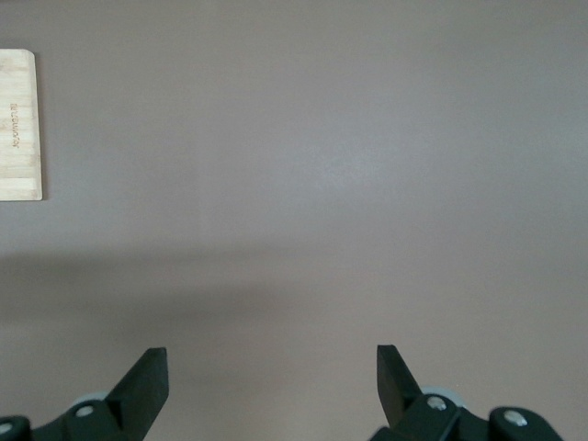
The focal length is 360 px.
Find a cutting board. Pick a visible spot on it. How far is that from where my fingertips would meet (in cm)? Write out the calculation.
Where the fingertips would meet: pixel (272, 351), depth ≈ 16.4 cm
Cutting board: pixel (19, 114), depth ≈ 56.6 cm
Ahead = object depth - fingertip depth = 56.6 - 16.4 = 40.2 cm
Right of the fingertips ≈ -43.4 cm
Down from the fingertips ≈ -23.3 cm
Distance = √(ahead² + right² + down²) = √(40.2² + (-43.4)² + (-23.3)²) = 63.6 cm
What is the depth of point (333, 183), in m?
0.60
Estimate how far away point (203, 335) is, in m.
0.61
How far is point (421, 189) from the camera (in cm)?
60.1
